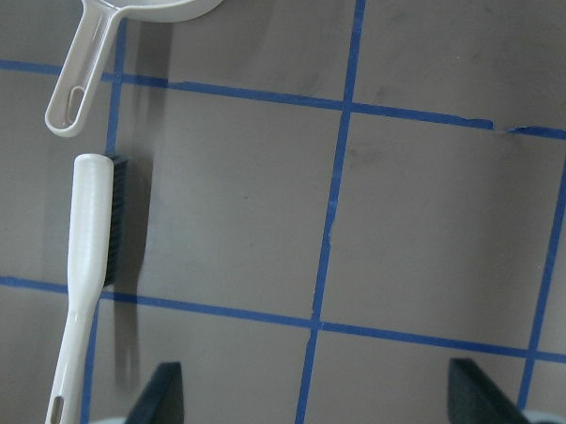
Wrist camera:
Operator: depth of the spot at (45, 389)
Answer in millimetres. A rough figure will do. Say it as you would aloud.
Robot: Four hundred ninety-eight millimetres.
Operator: Could you figure out which of the spot at (447, 313) and the spot at (146, 409) is farther away?
Robot: The spot at (447, 313).
Operator: What's the distance between the spot at (70, 363) and the spot at (447, 313) (millimetres)? A rough figure will do. Say it as you would aloud.
Robot: Three hundred eighty-seven millimetres.
Operator: What's the distance to the spot at (420, 95) from the camera position (millimetres)? A rough figure will do. Say it as you would aloud.
Robot: Four hundred fifty millimetres.
